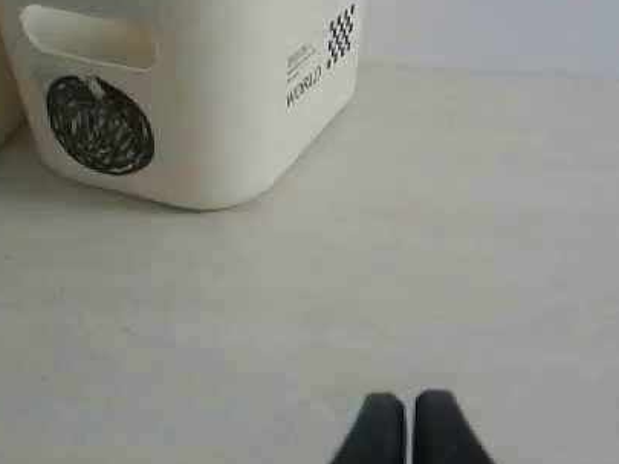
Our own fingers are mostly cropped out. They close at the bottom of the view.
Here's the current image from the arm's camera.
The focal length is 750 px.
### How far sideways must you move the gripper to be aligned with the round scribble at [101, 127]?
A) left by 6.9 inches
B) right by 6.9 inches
A) left by 6.9 inches

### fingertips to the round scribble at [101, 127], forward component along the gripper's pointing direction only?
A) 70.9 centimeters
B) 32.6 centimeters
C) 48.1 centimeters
B) 32.6 centimeters

